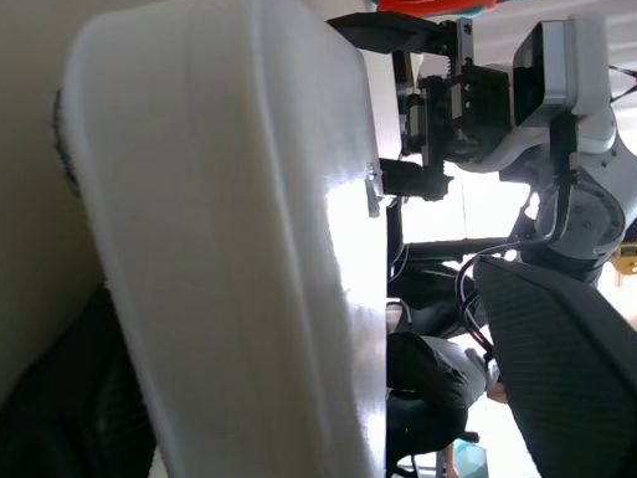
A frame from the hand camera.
Give the depth of the white box near <246, 257> relative to the camera.
(a) 0.9 in (b) 0.5 in (c) 2.2 in (d) 1.4 in
c
What's the depth to the spot at <554, 164>?
(a) 7.0 in (b) 10.2 in (c) 4.8 in
b
Is the spot at <215, 366> less than 1 in away from where the picture was taken?
(a) No (b) Yes
a
which one closer to camera, the spot at <542, 323> or the spot at <261, 359>?
(a) the spot at <261, 359> (b) the spot at <542, 323>
a
For this image, determine the depth of the spot at <313, 73>.
(a) 5.7 in (b) 2.7 in
b
Find the depth of the spot at <534, 448>.
(a) 3.3 in (b) 1.6 in (c) 1.1 in (d) 2.3 in
a
How far does the camera sit from the spot at <16, 380>?
(a) 1.2 in (b) 2.6 in
b
